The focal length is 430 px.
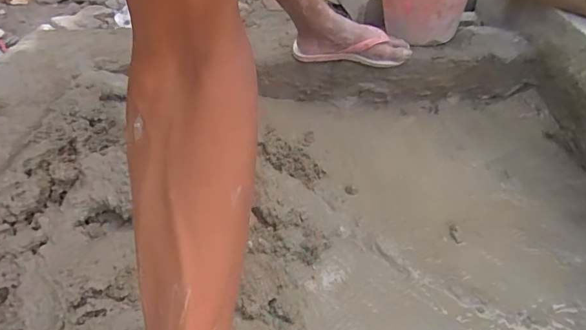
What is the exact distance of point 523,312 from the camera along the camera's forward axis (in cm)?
60.0

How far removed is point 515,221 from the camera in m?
0.72

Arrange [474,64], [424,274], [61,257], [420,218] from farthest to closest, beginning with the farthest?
[474,64], [420,218], [424,274], [61,257]

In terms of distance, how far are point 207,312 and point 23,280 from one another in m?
0.45

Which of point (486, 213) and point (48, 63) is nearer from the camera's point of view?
point (486, 213)

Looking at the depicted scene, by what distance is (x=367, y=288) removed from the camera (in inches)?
24.96

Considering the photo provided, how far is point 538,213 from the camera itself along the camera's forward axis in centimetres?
72.1

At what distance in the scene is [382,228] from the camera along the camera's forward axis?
28.00 inches

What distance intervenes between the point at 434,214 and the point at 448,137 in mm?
229

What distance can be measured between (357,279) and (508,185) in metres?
0.35

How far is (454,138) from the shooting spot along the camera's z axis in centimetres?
89.5

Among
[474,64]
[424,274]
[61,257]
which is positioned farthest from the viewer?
[474,64]

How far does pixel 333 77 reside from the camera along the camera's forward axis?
954 millimetres

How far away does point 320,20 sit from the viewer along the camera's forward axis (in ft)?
2.75

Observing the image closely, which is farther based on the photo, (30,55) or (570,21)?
(30,55)

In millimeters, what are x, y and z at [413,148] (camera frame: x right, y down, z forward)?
(250, -34, 896)

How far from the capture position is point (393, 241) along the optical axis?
69.4cm

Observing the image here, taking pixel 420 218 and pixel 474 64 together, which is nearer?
pixel 420 218

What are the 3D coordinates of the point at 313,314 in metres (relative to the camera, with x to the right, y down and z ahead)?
(0.029, 0.205, 0.588)

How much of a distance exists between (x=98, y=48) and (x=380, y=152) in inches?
26.75

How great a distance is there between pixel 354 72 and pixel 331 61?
58 mm

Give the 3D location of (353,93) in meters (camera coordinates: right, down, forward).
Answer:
(0.136, -0.158, 0.963)

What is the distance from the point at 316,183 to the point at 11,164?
50.4 centimetres
